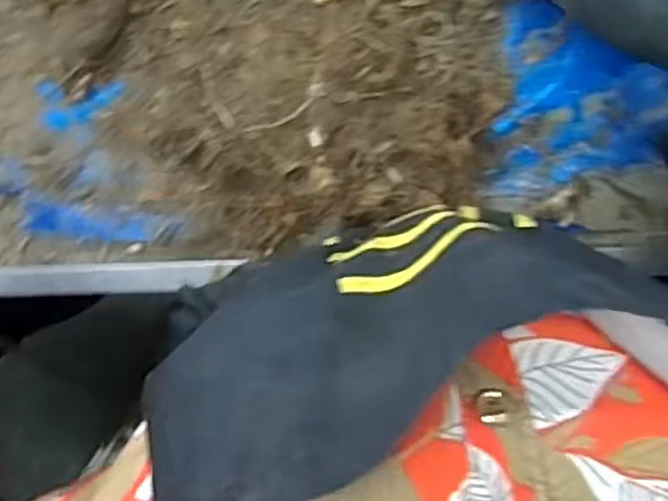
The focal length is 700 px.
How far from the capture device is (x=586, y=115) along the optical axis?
1.605 feet

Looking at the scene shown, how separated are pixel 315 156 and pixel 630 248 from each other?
0.721ft

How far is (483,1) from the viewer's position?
464mm

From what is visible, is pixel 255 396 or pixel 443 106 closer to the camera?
pixel 255 396

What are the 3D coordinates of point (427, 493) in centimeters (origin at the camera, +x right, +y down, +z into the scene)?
(2.7, 7.3, 23.5)

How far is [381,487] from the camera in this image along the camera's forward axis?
234 mm

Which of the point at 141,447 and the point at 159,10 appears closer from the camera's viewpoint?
the point at 141,447

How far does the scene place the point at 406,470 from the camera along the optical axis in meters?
0.241

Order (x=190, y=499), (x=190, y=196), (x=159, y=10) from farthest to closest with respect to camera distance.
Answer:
(x=190, y=196) > (x=159, y=10) > (x=190, y=499)

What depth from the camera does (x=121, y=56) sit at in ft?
1.572

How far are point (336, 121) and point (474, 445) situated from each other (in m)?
0.261

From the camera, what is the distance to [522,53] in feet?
1.576

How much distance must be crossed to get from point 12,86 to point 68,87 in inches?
1.72

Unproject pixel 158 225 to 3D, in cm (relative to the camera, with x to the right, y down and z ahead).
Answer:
(-12.9, -1.8, 50.4)

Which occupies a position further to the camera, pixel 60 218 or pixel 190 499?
pixel 60 218

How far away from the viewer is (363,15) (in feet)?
1.435

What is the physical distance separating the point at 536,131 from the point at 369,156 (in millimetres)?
120

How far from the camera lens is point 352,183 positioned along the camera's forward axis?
0.461 m

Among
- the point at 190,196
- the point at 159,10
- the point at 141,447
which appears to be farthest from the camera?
the point at 190,196

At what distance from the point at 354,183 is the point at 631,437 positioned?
0.250m

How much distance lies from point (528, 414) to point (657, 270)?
29.4cm

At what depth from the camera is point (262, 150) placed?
1.488ft

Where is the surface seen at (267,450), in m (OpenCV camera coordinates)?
(-0.023, 0.063, 0.238)
